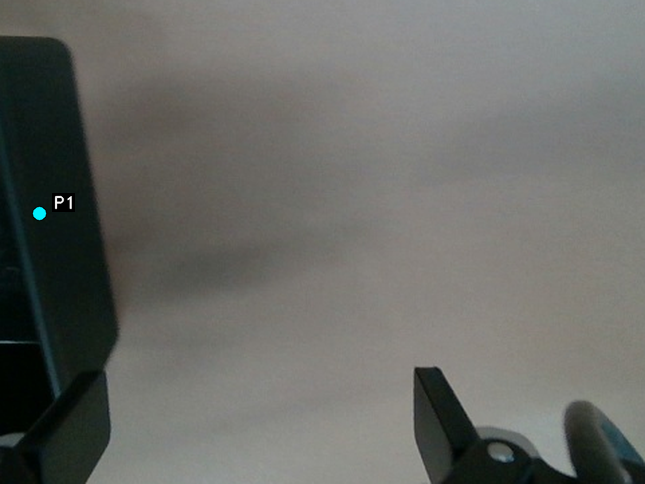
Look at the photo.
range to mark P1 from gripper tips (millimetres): 165
